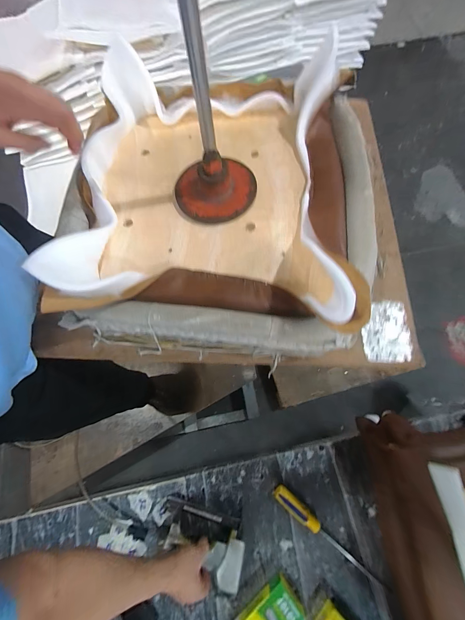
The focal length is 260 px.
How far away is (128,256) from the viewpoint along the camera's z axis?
0.45 metres

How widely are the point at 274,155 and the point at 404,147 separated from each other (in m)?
1.98

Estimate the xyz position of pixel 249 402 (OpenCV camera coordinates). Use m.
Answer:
(0.084, 0.452, 1.261)

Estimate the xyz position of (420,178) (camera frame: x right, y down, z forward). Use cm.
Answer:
(128.9, -90.3, 176.8)

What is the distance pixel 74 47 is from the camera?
119.0cm

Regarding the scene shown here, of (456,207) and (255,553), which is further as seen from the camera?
(456,207)

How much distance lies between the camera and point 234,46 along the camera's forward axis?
1.55 metres

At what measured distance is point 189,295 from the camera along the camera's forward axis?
0.42m

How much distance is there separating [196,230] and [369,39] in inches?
83.74

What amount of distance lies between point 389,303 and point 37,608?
2.000ft

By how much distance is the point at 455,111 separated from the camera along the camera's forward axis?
6.195ft

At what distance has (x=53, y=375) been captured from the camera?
20.39 inches

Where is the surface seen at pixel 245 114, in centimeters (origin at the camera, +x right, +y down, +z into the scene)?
(2.7, -41.9, 55.2)

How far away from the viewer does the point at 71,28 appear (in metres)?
1.25

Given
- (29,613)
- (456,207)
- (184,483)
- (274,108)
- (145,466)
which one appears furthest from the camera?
(456,207)

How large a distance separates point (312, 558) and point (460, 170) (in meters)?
2.34

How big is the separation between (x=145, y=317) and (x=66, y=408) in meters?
0.32

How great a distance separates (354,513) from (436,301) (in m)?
1.38

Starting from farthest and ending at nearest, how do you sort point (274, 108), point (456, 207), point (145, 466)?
point (456, 207)
point (145, 466)
point (274, 108)

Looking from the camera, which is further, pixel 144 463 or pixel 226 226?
pixel 144 463

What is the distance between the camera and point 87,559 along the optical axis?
13.58 inches

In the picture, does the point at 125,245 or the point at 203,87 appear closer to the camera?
the point at 203,87

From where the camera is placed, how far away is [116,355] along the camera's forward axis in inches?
17.00
